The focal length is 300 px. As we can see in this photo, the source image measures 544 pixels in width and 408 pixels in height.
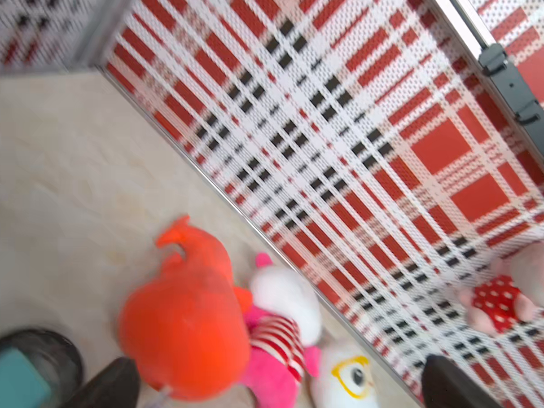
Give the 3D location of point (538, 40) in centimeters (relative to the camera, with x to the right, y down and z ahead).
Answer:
(36.9, -21.2, 40.9)

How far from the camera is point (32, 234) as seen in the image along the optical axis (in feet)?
1.017

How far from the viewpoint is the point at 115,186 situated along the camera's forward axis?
419mm

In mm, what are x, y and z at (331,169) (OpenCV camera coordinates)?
(113, -60, 569)

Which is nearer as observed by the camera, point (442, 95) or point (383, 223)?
point (442, 95)

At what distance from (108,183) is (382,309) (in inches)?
23.36

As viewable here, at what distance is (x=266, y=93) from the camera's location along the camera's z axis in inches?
21.02

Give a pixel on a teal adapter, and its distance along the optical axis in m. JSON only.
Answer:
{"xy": [1, 388], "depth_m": 0.202}

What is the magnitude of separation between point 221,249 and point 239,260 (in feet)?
0.419

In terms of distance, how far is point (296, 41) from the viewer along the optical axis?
48.5 cm

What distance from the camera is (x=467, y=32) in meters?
0.403

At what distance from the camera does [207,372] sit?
0.262 metres

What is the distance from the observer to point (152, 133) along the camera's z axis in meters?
0.537

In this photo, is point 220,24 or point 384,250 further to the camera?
point 384,250

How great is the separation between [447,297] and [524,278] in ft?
0.574

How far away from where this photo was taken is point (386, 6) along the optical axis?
0.437 metres

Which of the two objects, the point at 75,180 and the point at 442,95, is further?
the point at 442,95

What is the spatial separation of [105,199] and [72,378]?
220 mm
